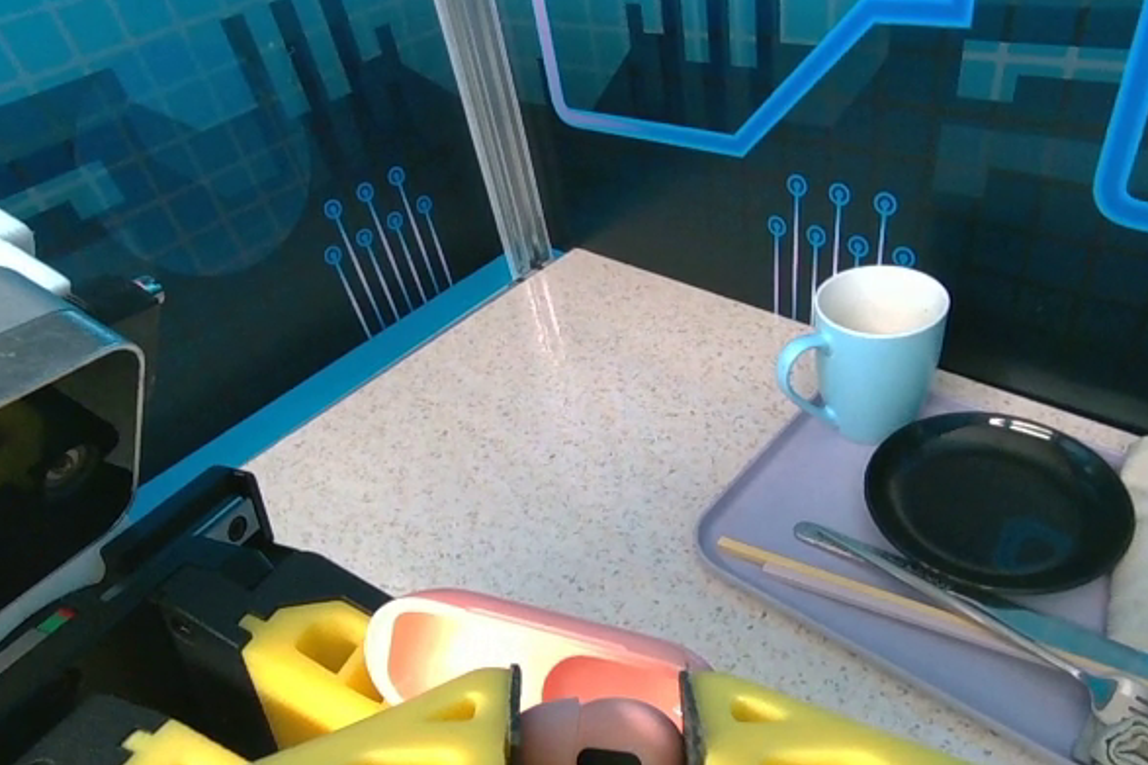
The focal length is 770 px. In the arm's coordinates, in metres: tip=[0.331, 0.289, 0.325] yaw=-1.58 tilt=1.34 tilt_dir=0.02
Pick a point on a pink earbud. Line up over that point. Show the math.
Pink earbud: pixel (601, 762)
Spot straight below the gripper: (604, 713)
Error right in the picture ~ 0.000 m
Error up in the picture ~ -0.009 m
Picture right, in the arm's axes = (cos(yaw), sin(yaw)) = (cos(-1.58), sin(-1.58)) = (-0.009, -1.000)
Picture up, in the arm's axes = (-sin(yaw), cos(yaw)) = (1.000, -0.009)
Move = error right * picture right + error up * picture up = 0.000 * (-0.009, -1.000) + (-0.009) * (1.000, -0.009) = (-0.009, 0.000) m
New position = tip + move = (0.331, 0.289) + (-0.009, 0.000) = (0.322, 0.289) m
Length of the move = sqrt((-0.009)**2 + 0.000**2) = 0.009 m
Already lined up (within 0.02 m)? 0.009 < 0.02, so yes
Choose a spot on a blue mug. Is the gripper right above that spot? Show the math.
Blue mug: pixel (875, 341)
Spot straight below the gripper: (604, 713)
Error right in the picture ~ 0.142 m
Error up in the picture ~ 0.345 m
Picture right, in the arm's axes = (cos(yaw), sin(yaw)) = (cos(-1.58), sin(-1.58)) = (-0.009, -1.000)
Picture up, in the arm's axes = (-sin(yaw), cos(yaw)) = (1.000, -0.009)
Move = error right * picture right + error up * picture up = 0.142 * (-0.009, -1.000) + 0.345 * (1.000, -0.009) = (0.344, -0.145) m
New position = tip + move = (0.331, 0.289) + (0.344, -0.145) = (0.675, 0.144) m
Length of the move = sqrt(0.344**2 + (-0.145)**2) = 0.373 m
Lined up (within 0.02 m)? 0.373 >= 0.02, so no
